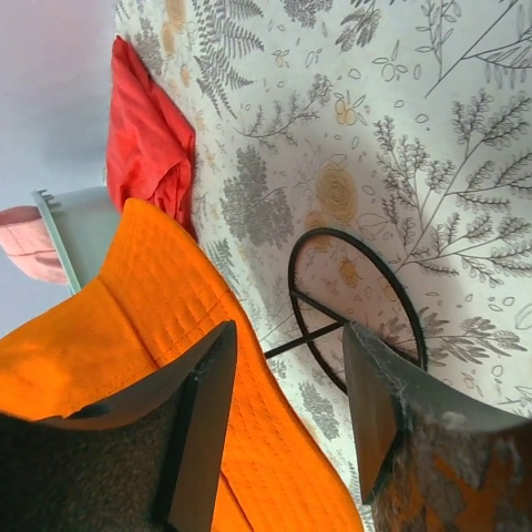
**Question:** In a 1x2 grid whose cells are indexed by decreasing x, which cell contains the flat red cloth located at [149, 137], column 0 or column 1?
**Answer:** Column 1.

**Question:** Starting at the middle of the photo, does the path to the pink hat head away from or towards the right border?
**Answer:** Away from.

